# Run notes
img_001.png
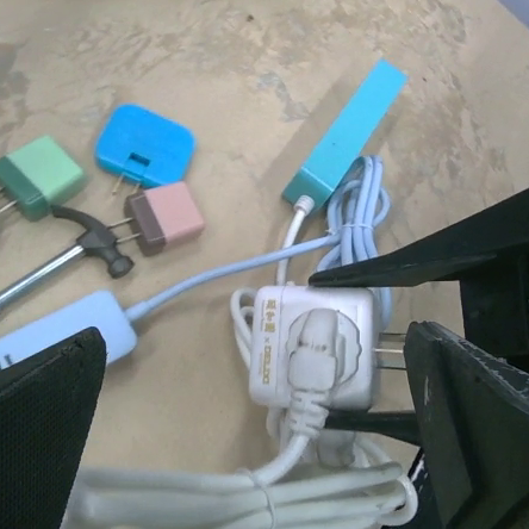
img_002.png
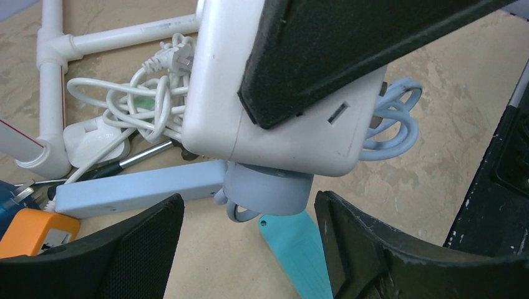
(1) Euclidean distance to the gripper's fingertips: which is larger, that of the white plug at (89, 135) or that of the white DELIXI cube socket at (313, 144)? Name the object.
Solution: white plug
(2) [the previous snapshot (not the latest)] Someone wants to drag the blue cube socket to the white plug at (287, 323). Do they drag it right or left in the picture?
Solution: right
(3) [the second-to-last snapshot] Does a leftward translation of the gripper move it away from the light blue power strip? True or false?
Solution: true
